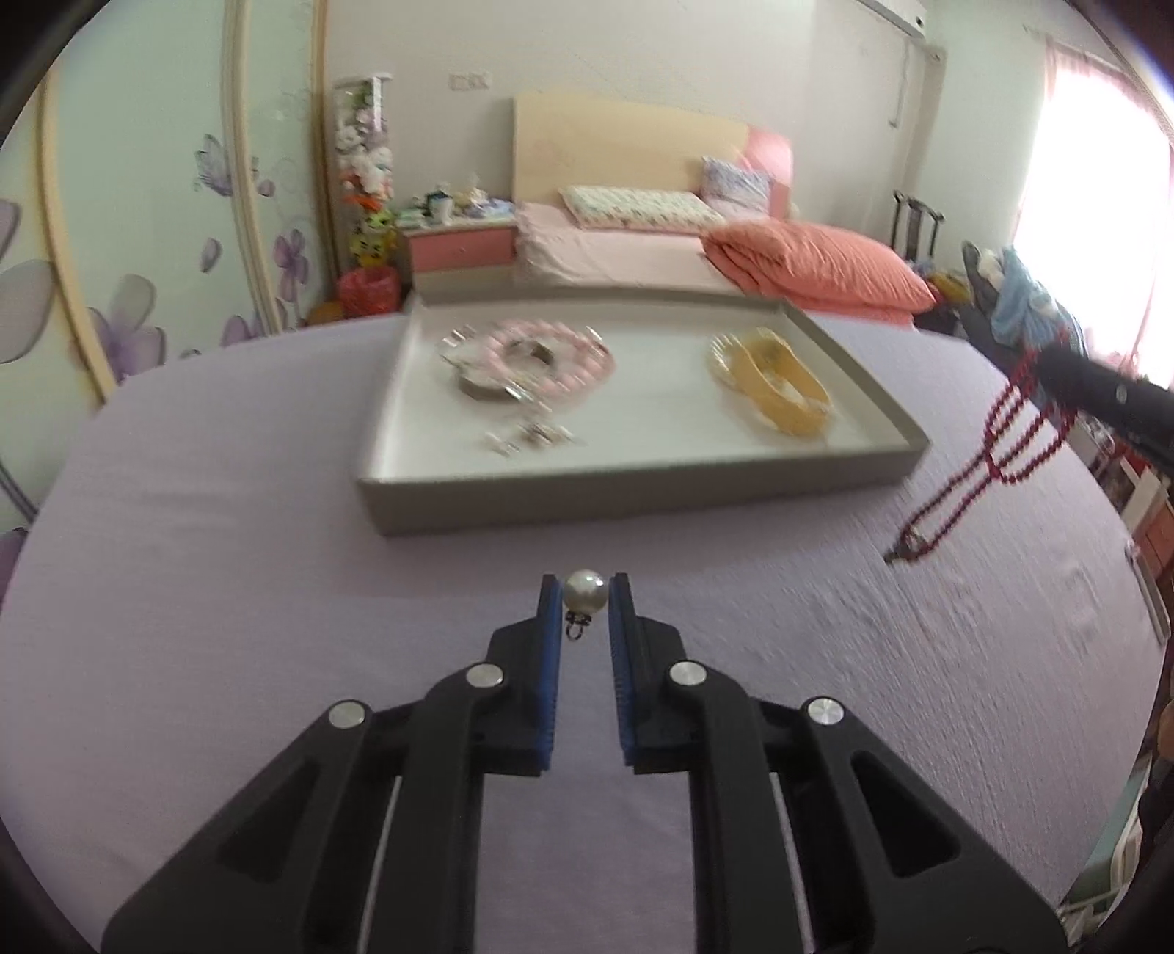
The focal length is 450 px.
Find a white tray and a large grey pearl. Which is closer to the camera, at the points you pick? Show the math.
White tray: pixel (666, 435), depth ~ 25.8 cm
Large grey pearl: pixel (585, 591), depth ~ 11.8 cm
Compare the depths: 11.8 < 25.8
Closer to the camera: large grey pearl
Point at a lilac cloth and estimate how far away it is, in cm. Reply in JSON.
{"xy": [205, 588], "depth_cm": 15.7}
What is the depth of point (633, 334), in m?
0.341
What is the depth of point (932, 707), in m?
0.143
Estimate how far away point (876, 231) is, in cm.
231.0
